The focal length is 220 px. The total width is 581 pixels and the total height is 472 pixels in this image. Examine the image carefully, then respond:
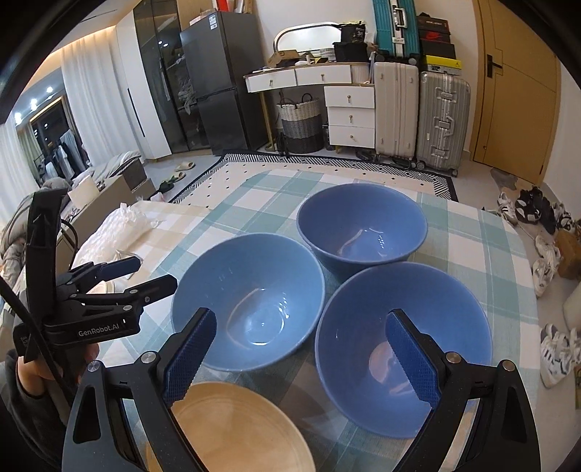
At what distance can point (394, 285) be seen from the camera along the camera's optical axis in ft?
0.81

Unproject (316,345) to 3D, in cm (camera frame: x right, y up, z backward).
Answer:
(1.3, -8.3, -18.7)

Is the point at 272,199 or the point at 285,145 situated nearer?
the point at 272,199

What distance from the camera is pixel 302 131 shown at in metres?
1.78

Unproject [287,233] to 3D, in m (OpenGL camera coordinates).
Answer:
(-0.029, 0.039, -0.444)

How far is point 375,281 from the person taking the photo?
0.793 feet

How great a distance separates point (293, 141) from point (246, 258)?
6.137ft

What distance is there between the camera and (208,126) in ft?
6.75

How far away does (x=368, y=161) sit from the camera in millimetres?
1648

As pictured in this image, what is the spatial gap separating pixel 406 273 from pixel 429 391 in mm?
191

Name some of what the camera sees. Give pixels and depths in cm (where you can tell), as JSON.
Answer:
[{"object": "desk", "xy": [508, 254]}, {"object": "wooden plate", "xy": [232, 428], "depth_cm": 20.5}]

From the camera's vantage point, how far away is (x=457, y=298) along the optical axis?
0.678 ft

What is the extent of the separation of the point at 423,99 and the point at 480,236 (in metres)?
1.42

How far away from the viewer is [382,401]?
196 mm

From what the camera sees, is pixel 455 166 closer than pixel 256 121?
Yes

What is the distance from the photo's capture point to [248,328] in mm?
291

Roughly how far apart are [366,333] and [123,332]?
247mm

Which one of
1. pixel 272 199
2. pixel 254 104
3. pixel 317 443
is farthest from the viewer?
pixel 254 104
